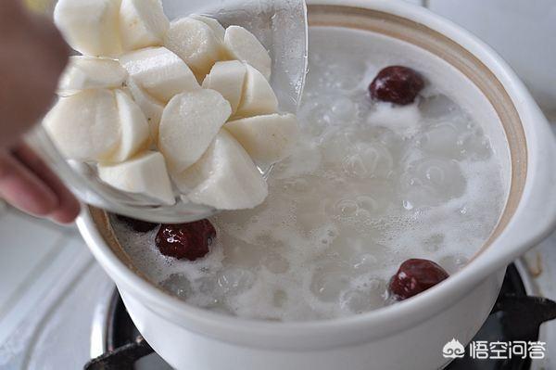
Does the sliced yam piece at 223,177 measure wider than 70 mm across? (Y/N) N
